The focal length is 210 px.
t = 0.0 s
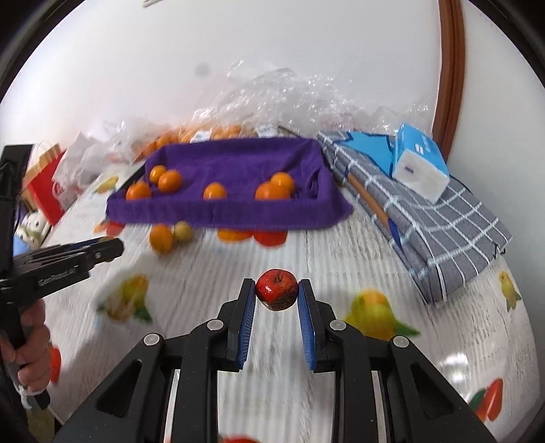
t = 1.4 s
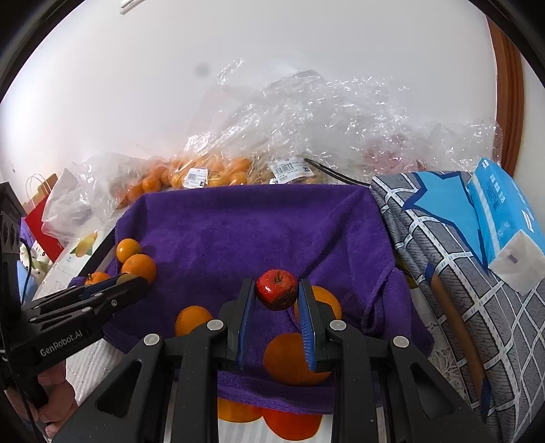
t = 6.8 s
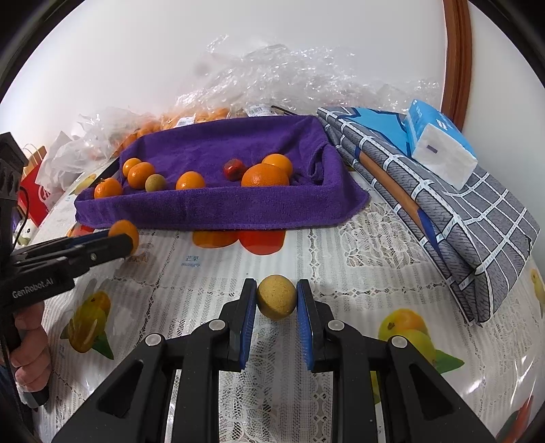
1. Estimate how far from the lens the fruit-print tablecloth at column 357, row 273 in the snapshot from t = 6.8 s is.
It's roughly 144 mm from the lens.
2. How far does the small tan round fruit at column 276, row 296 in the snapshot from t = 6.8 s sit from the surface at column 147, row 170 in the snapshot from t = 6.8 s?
It comes to 236 mm.
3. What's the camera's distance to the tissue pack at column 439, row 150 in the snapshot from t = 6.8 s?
178 mm, roughly.
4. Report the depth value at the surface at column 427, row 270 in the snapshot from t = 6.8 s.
137 mm, roughly.
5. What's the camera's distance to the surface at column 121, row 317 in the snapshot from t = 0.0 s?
About 158 mm from the camera.
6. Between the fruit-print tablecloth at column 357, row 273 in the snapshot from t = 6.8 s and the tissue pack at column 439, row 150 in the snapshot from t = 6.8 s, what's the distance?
About 187 mm, straight-line.
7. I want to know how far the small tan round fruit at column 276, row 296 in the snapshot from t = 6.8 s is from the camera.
About 107 mm from the camera.
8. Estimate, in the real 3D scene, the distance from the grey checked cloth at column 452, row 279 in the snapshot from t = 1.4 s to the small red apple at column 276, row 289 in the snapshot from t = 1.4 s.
That's roughly 124 mm.
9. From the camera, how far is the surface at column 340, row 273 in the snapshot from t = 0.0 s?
Somewhere near 198 mm.
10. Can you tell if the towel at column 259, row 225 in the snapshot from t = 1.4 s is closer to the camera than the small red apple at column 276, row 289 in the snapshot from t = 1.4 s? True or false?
false
